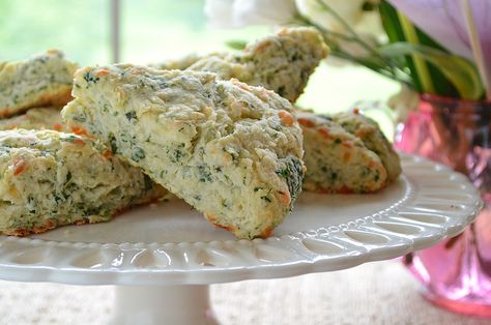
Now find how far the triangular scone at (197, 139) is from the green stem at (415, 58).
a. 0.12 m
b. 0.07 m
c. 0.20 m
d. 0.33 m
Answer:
c
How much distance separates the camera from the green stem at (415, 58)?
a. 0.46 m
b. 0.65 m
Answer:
b
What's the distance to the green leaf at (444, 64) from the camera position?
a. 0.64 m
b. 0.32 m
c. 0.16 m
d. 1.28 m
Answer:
a
